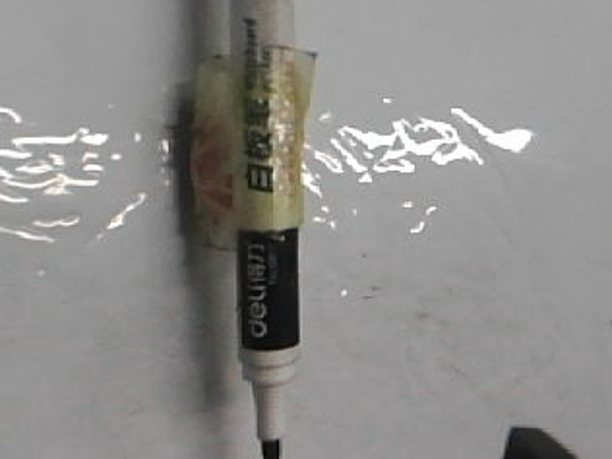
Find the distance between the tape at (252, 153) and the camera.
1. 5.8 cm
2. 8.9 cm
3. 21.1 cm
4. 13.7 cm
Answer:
3. 21.1 cm
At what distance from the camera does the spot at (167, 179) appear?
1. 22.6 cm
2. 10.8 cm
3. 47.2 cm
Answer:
1. 22.6 cm
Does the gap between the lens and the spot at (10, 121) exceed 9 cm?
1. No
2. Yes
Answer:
2. Yes
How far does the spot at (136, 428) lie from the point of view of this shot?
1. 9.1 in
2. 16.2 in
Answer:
1. 9.1 in
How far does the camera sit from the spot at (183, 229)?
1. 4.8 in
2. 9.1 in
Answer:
2. 9.1 in
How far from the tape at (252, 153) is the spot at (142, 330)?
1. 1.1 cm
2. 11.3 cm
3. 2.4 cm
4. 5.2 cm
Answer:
4. 5.2 cm
